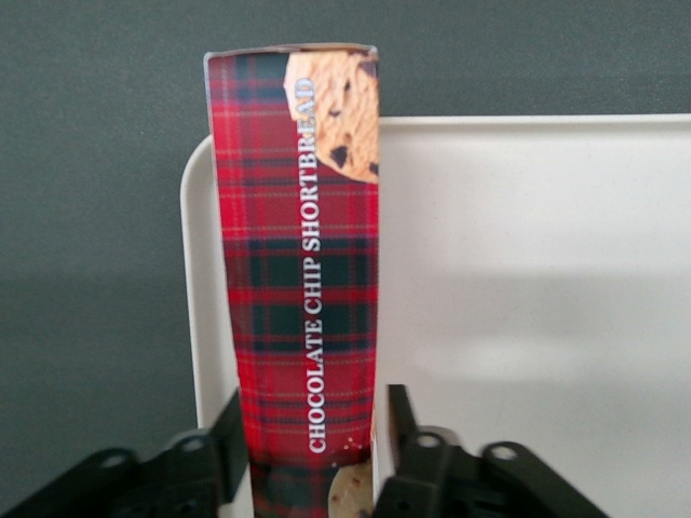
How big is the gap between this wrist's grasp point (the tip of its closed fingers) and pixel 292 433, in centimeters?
4.5

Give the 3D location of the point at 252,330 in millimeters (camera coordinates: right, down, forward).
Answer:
(-27, 18, 116)

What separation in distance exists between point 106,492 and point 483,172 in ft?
0.587

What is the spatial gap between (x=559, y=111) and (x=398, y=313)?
0.118 m

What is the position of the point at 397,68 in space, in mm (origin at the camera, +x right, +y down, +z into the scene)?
(22, -88, 187)

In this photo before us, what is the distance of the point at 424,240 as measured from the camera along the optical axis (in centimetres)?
19.7

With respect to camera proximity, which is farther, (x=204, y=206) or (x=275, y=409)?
(x=204, y=206)

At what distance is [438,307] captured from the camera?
0.663 feet

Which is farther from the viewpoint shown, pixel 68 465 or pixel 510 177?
pixel 68 465

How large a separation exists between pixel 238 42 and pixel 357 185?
126mm

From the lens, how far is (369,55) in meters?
0.098

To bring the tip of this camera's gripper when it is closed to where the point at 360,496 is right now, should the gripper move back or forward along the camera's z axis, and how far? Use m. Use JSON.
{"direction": "back", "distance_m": 0.036}

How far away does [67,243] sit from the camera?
8.05 inches

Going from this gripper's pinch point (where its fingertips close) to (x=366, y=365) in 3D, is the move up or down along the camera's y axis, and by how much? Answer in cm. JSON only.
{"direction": "up", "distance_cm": 2.5}

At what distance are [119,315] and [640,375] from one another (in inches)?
10.27

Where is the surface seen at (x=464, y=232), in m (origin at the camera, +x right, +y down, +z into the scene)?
(0.054, -0.015, 0.196)

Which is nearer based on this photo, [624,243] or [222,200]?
[222,200]

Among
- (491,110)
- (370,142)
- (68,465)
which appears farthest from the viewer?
(68,465)

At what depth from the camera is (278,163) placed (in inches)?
4.13

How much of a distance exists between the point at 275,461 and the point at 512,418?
13.7 cm

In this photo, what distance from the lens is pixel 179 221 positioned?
20.1cm

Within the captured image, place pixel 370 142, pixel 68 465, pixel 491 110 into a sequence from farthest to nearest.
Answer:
pixel 68 465, pixel 491 110, pixel 370 142

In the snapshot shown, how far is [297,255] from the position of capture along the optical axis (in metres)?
0.111

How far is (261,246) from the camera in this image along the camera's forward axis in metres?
0.111

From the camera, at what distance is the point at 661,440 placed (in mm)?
210

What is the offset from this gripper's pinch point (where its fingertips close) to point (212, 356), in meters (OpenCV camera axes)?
(-0.055, -0.007, 0.042)

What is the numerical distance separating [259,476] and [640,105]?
21.6cm
